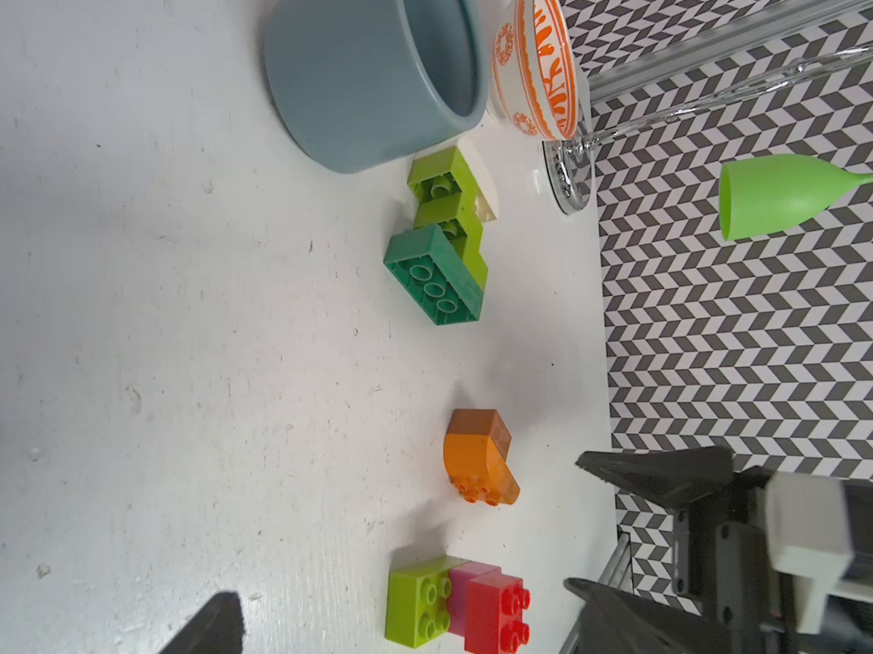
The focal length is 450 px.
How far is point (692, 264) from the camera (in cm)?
71.9
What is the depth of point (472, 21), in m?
0.21
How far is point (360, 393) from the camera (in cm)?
24.2
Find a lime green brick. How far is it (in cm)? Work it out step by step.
Location: (420, 584)
Endpoints: (387, 590), (446, 605)
Apparent size = sqrt((446 - 387)^2 + (605 - 590)^2) = 61 px
Actual size ≈ 3.4 cm
Depth = focal length * actual size / apparent size = 450 * 3.4 / 61 = 25.1 cm
